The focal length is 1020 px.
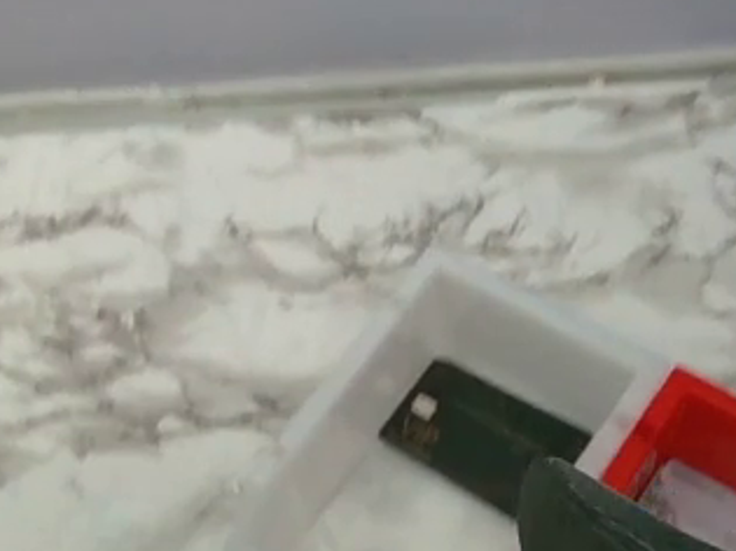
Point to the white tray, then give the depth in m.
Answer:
(302,533), 0.486 m

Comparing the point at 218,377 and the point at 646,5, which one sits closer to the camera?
the point at 218,377

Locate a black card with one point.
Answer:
(489, 442)

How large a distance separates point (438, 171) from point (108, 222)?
0.199 metres

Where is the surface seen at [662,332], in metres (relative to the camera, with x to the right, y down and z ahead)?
(0.148, 0.030, 0.531)

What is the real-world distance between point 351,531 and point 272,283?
0.153 meters

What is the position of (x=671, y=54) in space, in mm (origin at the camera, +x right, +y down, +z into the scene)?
(177, -129, 628)

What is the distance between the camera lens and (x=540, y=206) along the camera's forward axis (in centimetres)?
58.1

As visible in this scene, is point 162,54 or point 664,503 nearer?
point 664,503

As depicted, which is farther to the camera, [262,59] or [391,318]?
[262,59]

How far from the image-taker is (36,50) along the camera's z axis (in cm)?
64.4

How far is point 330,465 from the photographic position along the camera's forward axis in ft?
1.615

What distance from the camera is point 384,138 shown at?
2.031ft

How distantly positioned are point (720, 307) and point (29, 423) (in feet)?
1.214

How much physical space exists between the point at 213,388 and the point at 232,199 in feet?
0.414

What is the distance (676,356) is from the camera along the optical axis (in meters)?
0.522

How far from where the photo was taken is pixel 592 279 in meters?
0.552

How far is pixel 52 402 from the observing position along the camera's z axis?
543mm

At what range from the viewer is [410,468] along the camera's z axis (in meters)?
0.503
